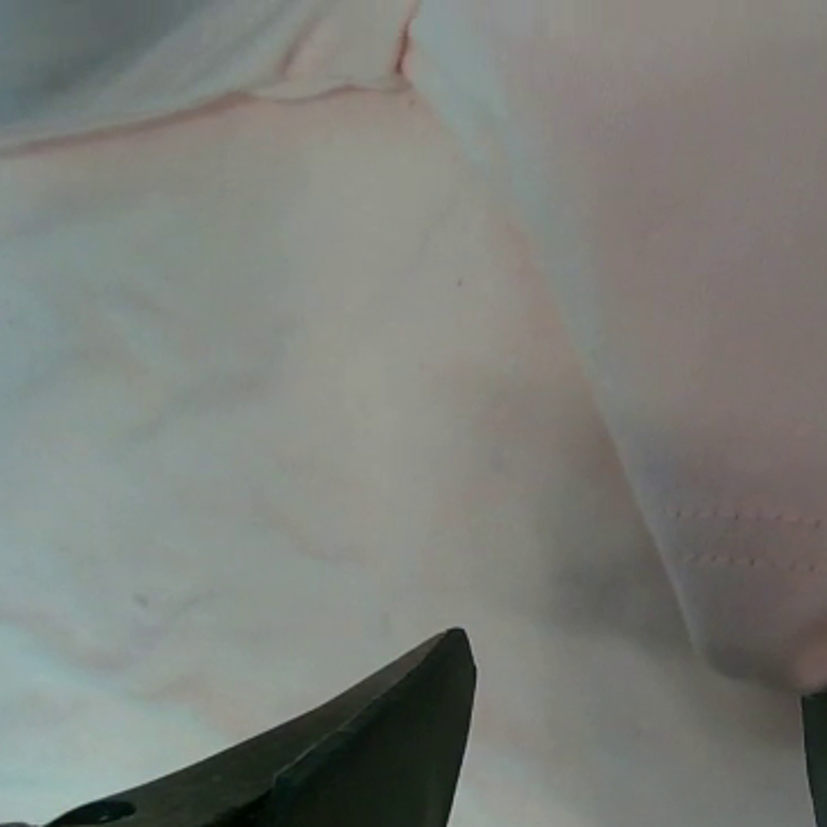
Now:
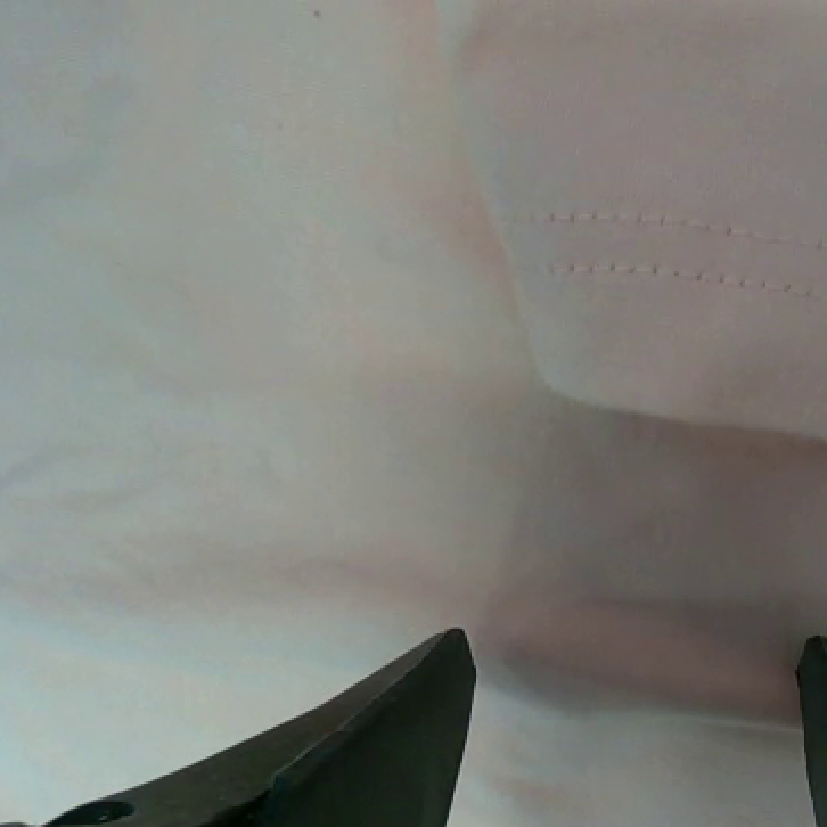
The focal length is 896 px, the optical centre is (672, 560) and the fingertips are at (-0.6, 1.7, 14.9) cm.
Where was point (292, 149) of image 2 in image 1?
[430, 385]
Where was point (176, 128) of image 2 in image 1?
[335, 359]
